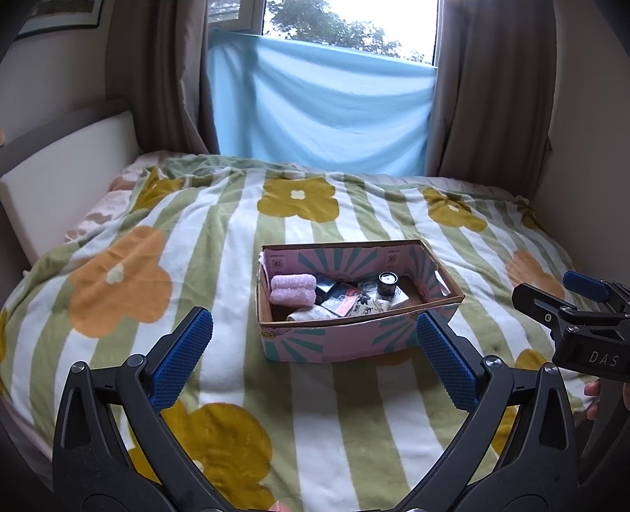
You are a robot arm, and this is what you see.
depth of the black round jar at (388, 282) 16.4 in
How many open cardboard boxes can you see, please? There is one open cardboard box.
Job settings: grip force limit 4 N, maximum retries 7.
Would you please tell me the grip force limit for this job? 4 N
What depth would a depth sensor at the camera report for the pink rolled cloth at (293, 293)? 15.2 in
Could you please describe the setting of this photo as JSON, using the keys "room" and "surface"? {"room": "bedroom", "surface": "bed"}
In this image, which is closer: the flowered bed blanket at (197, 244) or the blue sheet at (327, 106)? The flowered bed blanket
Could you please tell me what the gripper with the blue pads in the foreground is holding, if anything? The gripper in the foreground is open and isn't holding anything.
